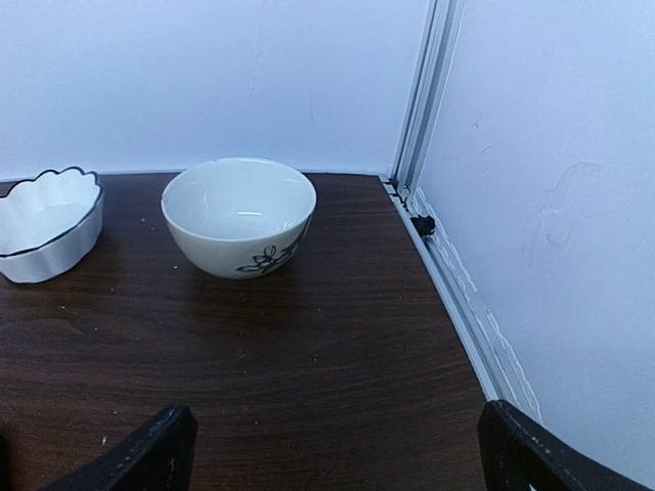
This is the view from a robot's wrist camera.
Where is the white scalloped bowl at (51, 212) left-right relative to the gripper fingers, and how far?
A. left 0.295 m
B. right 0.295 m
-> A
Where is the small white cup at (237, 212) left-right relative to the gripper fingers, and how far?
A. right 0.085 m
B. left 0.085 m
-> B
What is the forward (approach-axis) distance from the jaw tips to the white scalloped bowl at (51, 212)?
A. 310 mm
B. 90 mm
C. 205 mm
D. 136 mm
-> C
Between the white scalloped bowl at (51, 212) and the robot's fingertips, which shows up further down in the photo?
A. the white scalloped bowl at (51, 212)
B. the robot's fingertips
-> B
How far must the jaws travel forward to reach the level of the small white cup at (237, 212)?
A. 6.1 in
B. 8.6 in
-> B
